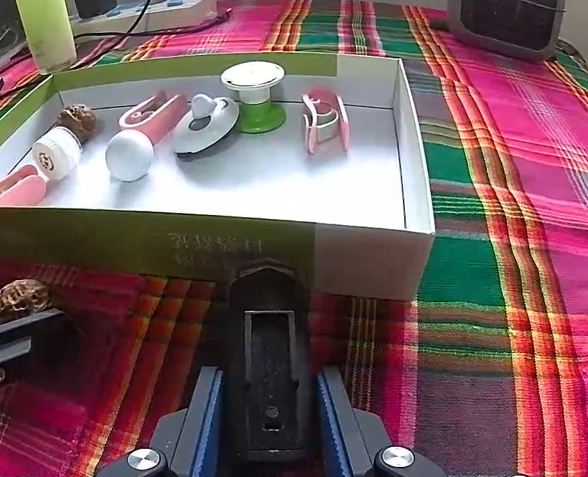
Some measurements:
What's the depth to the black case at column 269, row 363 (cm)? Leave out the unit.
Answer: 11
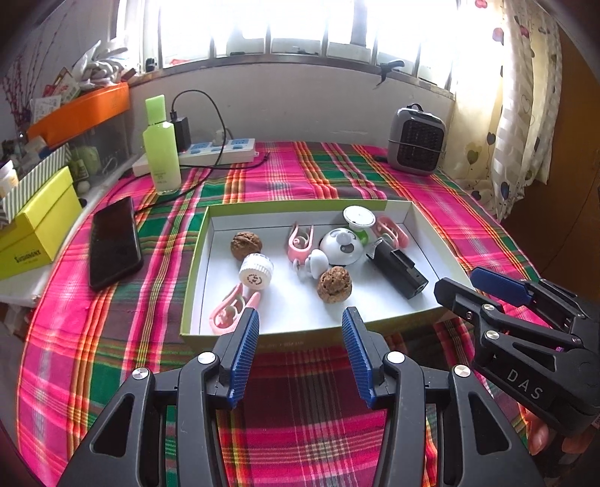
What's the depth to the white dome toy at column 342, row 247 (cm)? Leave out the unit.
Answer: 21
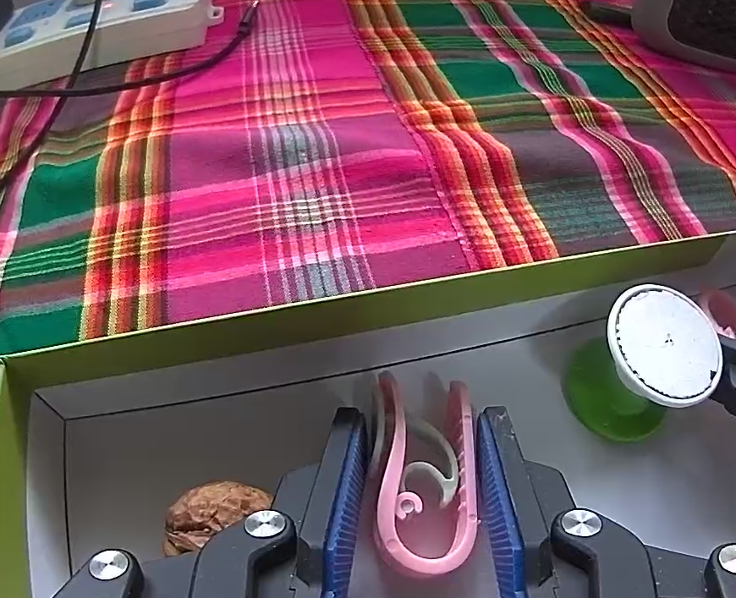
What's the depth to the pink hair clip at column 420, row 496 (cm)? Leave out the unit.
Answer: 11
